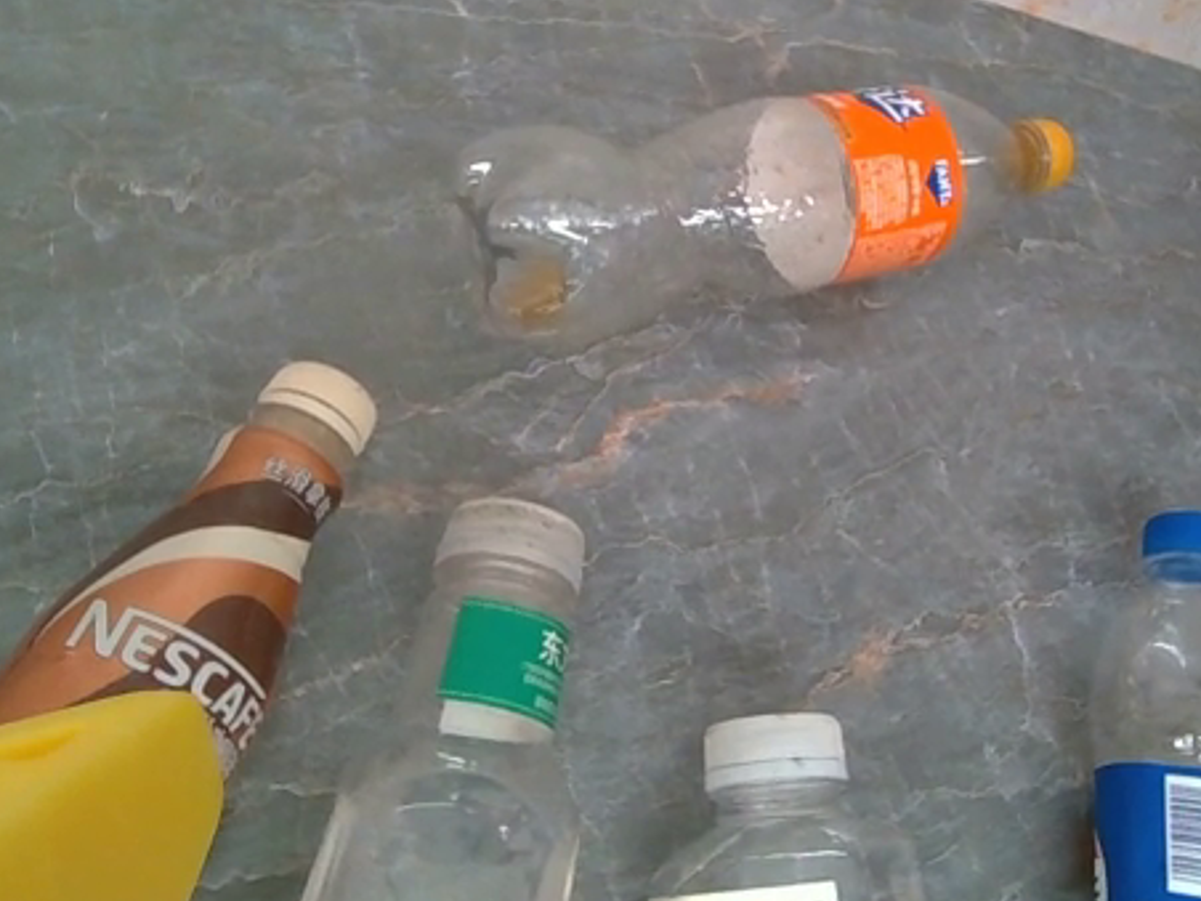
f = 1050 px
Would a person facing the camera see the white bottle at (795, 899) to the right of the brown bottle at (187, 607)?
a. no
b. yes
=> a
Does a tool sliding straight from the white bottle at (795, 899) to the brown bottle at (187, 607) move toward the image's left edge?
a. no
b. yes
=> b
